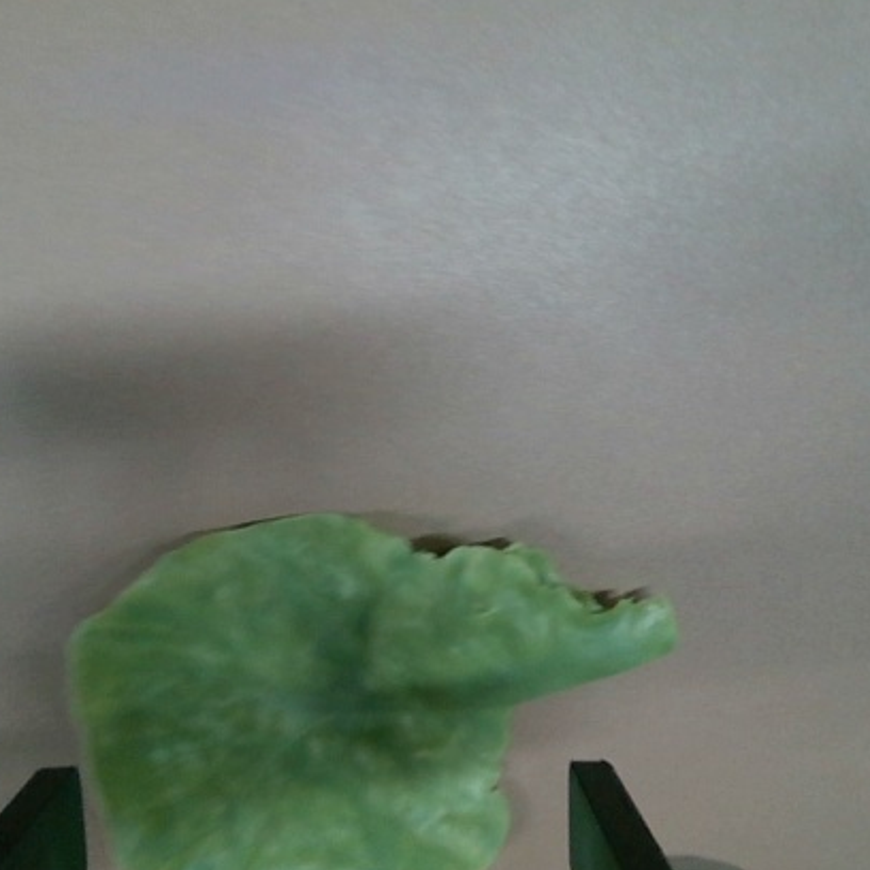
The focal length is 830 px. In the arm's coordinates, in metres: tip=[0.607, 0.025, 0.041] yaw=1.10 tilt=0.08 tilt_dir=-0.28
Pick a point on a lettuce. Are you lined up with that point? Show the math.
Lettuce: at (295, 696)
Spot straight below the gripper: (335, 679)
Gap right in the picture ≈ -0.010 m
Gap up in the picture ≈ -0.004 m
Picture right, in the arm's axes = (cos(yaw), sin(yaw)) = (cos(1.10), sin(1.10)) = (0.454, 0.891)
Picture up, in the arm's axes = (-sin(yaw), cos(yaw)) = (-0.891, 0.454)
Move = gap right · picture right + gap up · picture up = -0.010 · (0.454, 0.891) + (-0.004) · (-0.891, 0.454) = (-0.001, -0.011) m
New position = tip + move = (0.607, 0.025) + (-0.001, -0.011) = (0.606, 0.014) m
Length of the move = √((-0.001)² + (-0.011)²) = 0.011 m
Lined up (within 0.02 m)? 0.011 < 0.02, so yes
